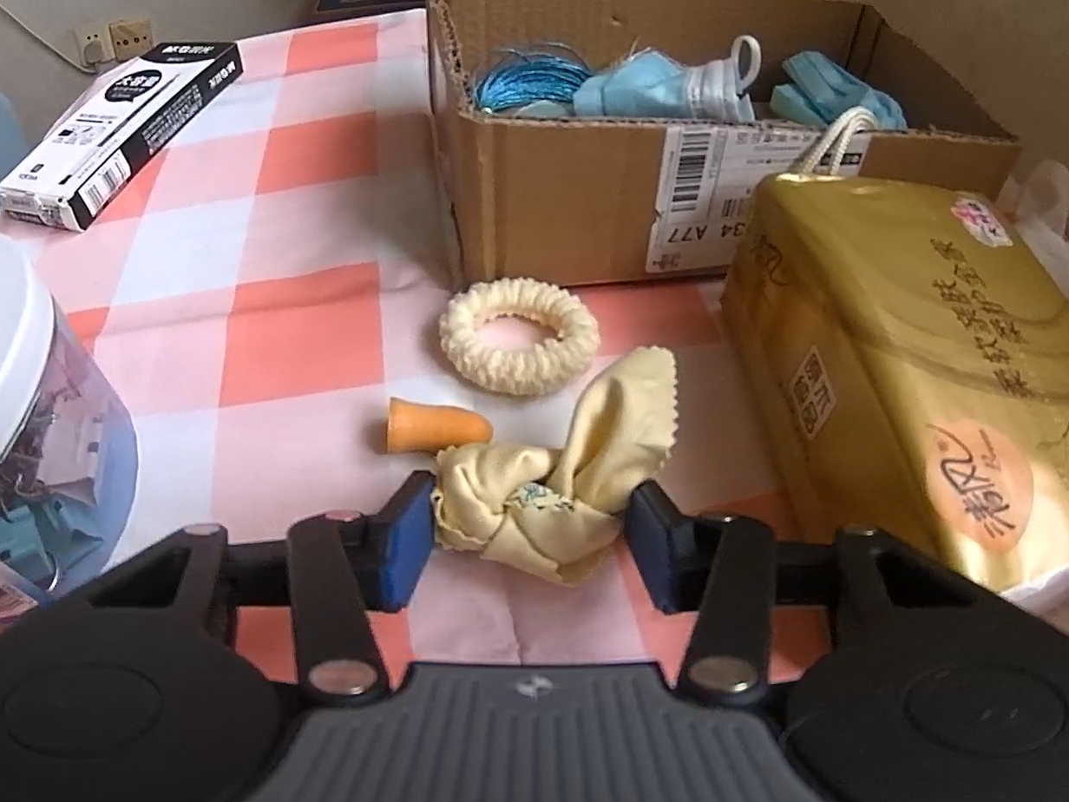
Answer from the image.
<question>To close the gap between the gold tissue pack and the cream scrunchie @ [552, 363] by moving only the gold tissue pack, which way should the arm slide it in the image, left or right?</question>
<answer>left</answer>
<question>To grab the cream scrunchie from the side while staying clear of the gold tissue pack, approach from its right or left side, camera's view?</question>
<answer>left</answer>
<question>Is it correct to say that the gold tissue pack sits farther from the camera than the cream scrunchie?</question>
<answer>no</answer>
